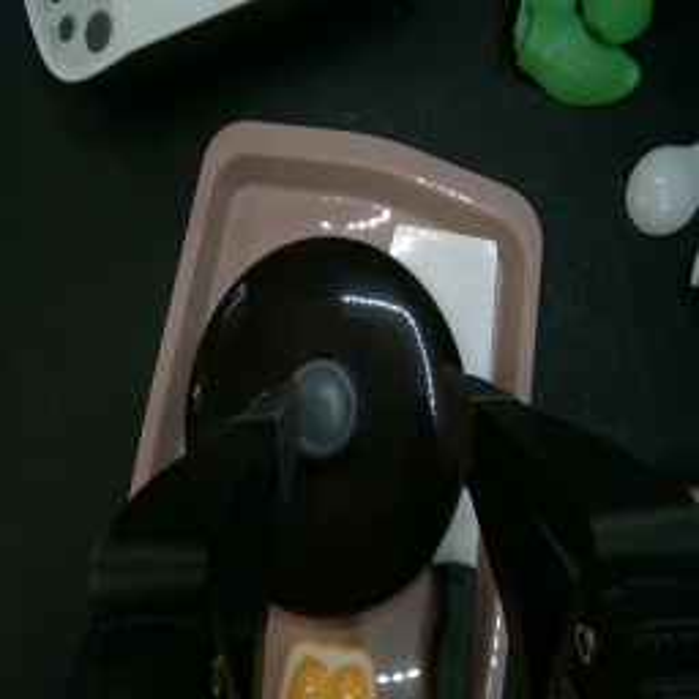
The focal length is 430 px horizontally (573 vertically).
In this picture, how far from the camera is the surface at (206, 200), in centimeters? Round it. It's roughly 20 cm from the lens.
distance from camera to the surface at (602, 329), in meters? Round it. Estimated at 0.20 m.
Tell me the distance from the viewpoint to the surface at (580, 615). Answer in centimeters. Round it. That's 8 cm.
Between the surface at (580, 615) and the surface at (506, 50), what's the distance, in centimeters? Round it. Straight line: 21 cm.
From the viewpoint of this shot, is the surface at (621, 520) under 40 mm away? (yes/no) No.
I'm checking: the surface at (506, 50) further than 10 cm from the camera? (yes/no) Yes.
